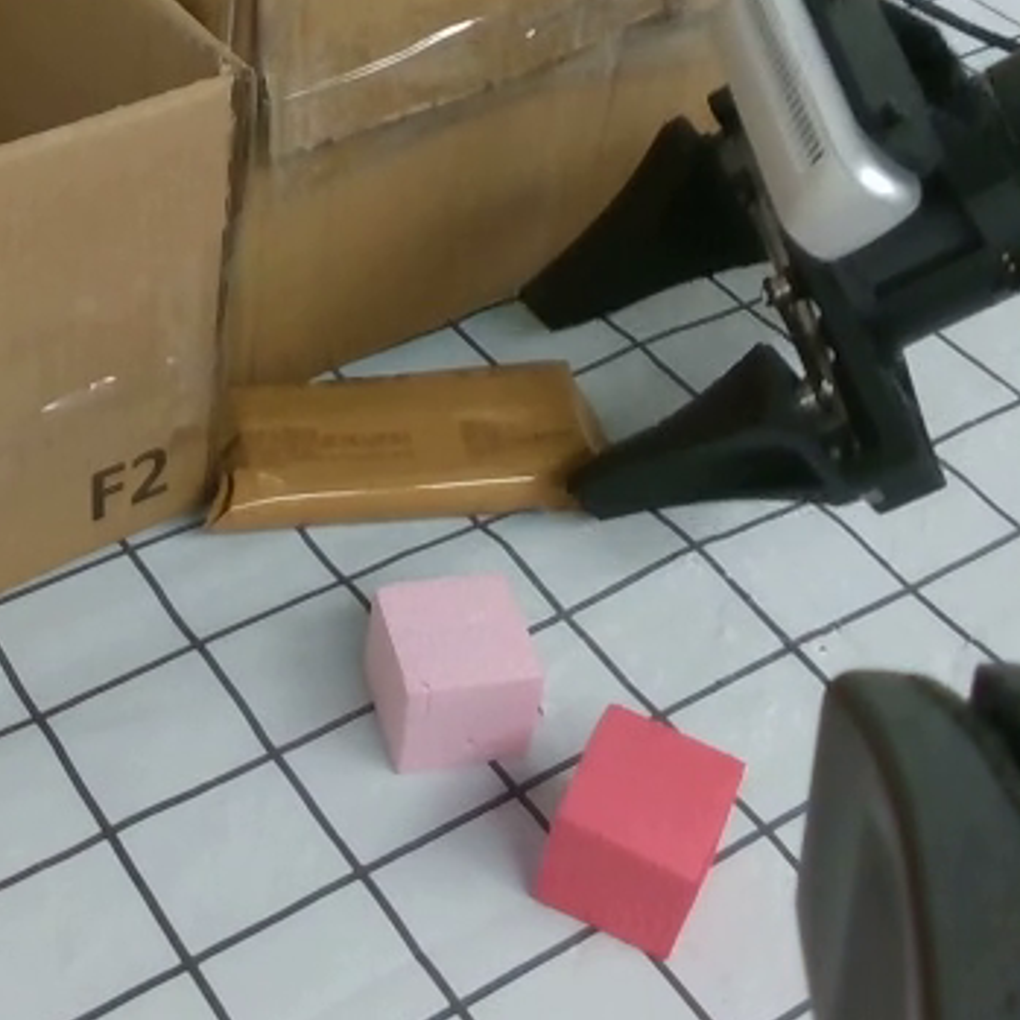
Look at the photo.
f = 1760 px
Seen from the camera, the brown packet seen at 460,439 lies at a depth of 528 mm.
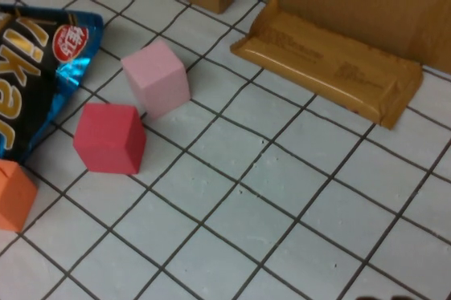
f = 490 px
Seen from the camera, the brown packet seen at 362,78 lies at a depth of 349 mm.
